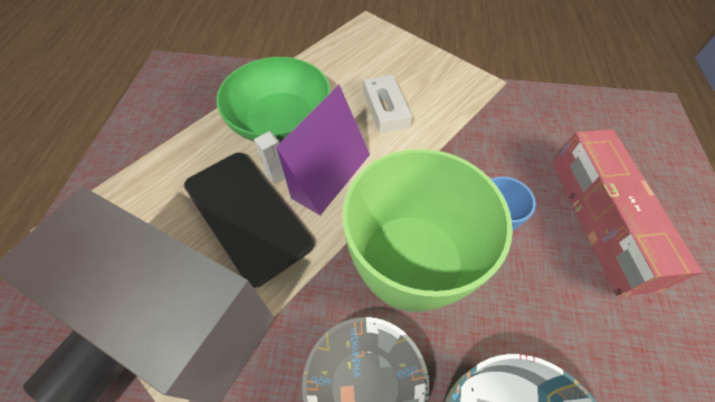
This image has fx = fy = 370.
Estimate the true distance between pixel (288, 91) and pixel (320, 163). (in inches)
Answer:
6 inches.
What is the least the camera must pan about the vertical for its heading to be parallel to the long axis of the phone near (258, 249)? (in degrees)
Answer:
38°.
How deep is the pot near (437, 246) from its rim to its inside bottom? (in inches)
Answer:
3 inches.
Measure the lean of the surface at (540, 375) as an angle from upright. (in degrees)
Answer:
4°.
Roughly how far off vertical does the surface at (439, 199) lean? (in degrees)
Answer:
11°.
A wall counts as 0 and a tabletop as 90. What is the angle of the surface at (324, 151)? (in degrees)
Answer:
25°.
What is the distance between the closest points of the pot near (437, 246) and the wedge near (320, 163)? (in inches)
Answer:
2 inches.
